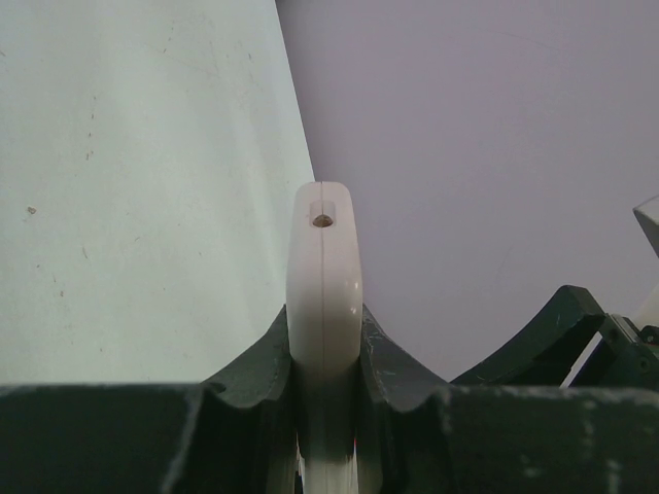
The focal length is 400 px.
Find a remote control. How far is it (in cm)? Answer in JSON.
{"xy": [323, 277], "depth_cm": 8.9}
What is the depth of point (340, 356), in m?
0.09
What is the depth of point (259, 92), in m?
0.54
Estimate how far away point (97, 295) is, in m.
0.23
